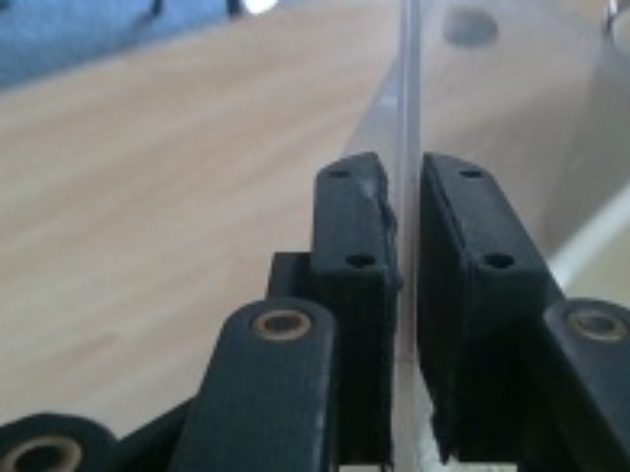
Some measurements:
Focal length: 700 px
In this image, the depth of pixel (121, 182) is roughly 0.403 metres.
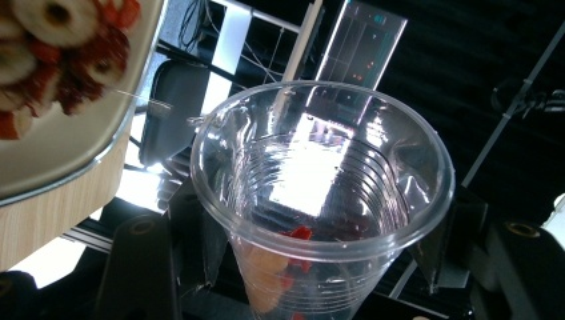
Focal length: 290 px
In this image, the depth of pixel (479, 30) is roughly 1.676 metres.
